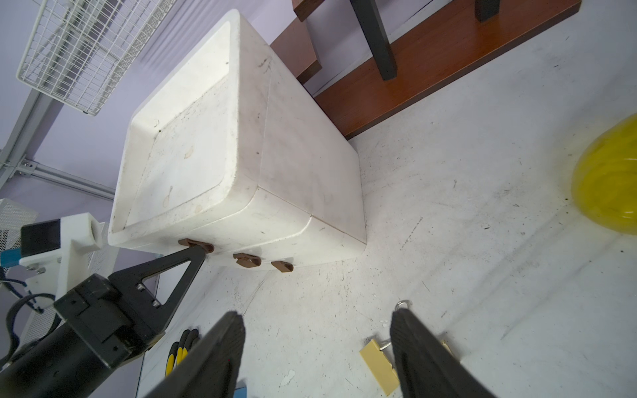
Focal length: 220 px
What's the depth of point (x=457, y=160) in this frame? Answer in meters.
I'd say 0.32 meters.
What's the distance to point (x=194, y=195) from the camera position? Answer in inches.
9 inches from the camera.
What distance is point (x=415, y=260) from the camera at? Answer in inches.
12 inches, roughly.
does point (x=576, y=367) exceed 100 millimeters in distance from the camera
Yes.
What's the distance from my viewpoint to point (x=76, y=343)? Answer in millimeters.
Estimated at 168 millimeters.
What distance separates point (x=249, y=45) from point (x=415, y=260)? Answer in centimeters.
Just about 32 centimeters.
